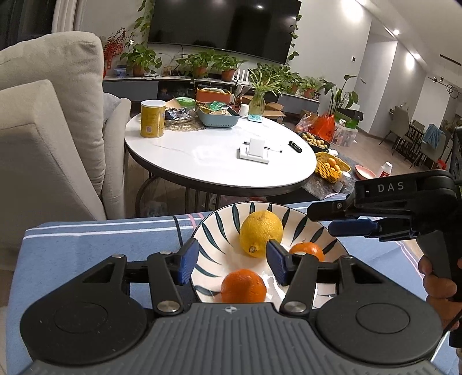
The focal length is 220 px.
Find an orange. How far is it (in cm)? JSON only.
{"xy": [242, 287], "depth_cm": 15.8}
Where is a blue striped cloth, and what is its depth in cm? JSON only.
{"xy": [57, 251], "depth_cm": 17.4}
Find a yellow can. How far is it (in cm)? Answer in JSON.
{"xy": [153, 110], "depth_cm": 63.5}
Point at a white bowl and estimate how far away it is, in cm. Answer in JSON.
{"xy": [222, 255], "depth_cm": 22.4}
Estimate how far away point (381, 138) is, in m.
3.800
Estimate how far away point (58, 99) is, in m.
0.221
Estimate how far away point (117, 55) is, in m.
1.598
